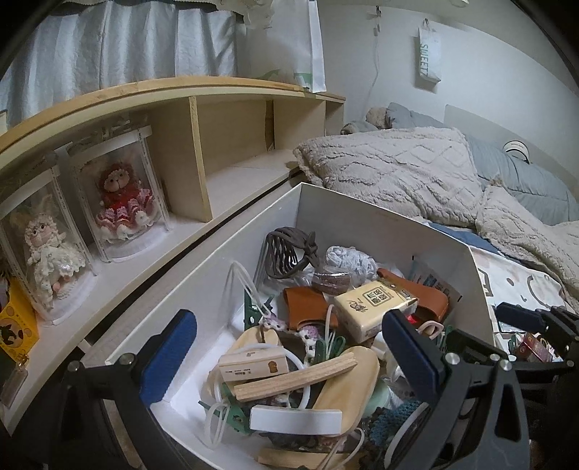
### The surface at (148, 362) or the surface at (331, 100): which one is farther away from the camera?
the surface at (331, 100)

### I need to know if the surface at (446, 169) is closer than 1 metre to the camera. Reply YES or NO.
YES

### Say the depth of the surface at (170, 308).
approximately 0.138 metres

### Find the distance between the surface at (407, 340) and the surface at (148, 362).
approximately 0.105 metres

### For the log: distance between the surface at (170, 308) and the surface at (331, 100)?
approximately 1.048 metres

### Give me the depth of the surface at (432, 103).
approximately 0.782 metres

